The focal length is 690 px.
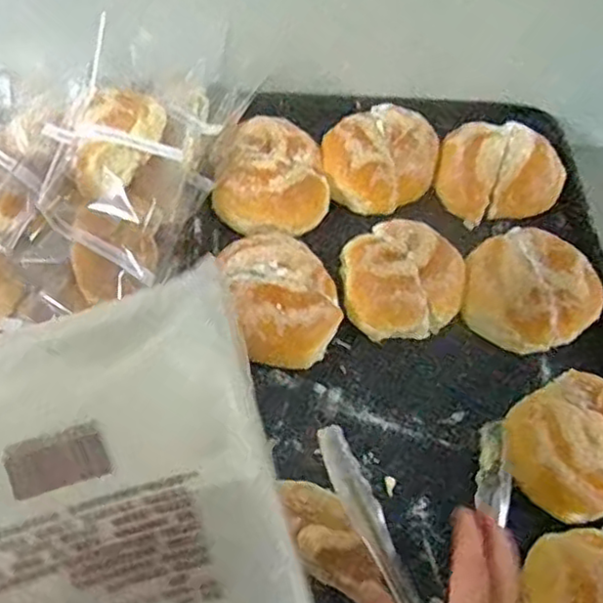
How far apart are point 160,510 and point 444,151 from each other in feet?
1.769

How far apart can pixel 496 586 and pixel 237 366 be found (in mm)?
200

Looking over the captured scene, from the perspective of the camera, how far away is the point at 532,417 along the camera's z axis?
1.918ft

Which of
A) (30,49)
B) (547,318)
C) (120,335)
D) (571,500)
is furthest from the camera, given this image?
(30,49)

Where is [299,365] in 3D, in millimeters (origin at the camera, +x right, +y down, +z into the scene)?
(-2, 56, 613)

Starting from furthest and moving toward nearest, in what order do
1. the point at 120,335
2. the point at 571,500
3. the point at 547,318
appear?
the point at 547,318 > the point at 571,500 > the point at 120,335

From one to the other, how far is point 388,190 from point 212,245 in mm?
186

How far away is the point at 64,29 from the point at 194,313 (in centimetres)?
55.4

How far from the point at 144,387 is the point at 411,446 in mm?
375

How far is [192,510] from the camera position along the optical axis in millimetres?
291

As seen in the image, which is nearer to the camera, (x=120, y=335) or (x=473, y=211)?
(x=120, y=335)

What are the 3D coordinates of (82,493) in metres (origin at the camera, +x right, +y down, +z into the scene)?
(-0.093, 0.081, 0.287)

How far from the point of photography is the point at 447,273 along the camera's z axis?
648mm

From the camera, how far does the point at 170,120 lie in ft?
2.118

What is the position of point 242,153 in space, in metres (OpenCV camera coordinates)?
(-0.058, -0.145, 0.677)

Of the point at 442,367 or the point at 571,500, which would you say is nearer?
the point at 571,500

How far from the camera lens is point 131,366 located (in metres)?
0.279

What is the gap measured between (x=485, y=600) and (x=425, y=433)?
25.1 cm

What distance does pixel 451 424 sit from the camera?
625mm

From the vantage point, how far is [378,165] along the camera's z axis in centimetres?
68.8

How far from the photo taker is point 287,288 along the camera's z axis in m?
0.601

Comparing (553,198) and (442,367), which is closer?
(442,367)

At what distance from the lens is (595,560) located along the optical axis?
0.519 m
